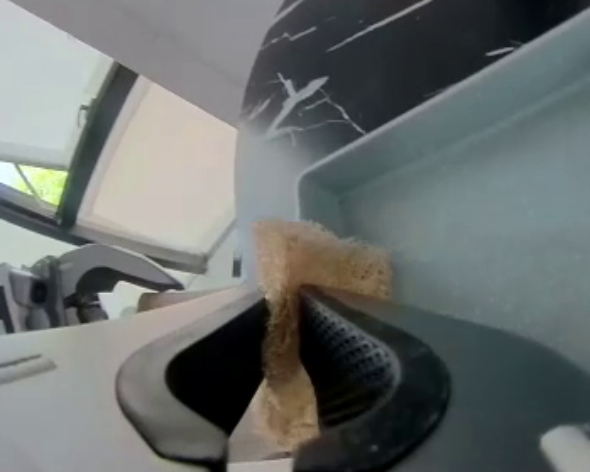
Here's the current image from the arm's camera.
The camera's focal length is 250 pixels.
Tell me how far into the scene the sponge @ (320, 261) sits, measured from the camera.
It's 4.6 in away.
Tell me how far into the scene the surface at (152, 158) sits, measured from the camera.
It's 37.5 in away.
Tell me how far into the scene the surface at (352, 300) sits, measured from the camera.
It's 4.0 in away.
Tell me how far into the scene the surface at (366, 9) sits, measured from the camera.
It's 7.1 in away.
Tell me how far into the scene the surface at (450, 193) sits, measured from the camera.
It's 4.7 in away.
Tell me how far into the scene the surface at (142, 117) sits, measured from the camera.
It's 32.0 in away.
